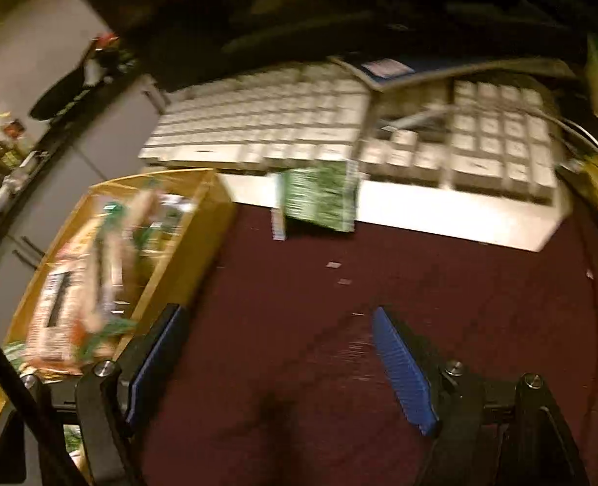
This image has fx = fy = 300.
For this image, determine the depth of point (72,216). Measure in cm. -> Looks like 29.7 cm.
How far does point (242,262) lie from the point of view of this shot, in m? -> Approximately 0.203 m.
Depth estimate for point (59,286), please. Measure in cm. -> About 18.7 cm.
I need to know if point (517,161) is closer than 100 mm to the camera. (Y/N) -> N
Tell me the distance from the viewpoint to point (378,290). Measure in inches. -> Its depth is about 6.2 in.
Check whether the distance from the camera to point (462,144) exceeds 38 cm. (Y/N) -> N
